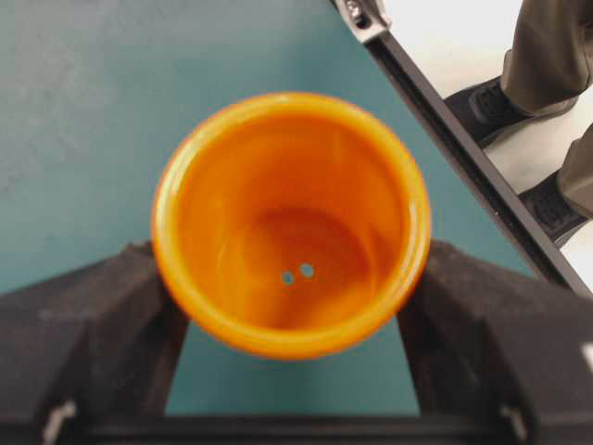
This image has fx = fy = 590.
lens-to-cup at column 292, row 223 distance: 17.2 cm.
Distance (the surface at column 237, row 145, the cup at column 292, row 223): 3.8 cm.
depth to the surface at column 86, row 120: 22.4 cm.
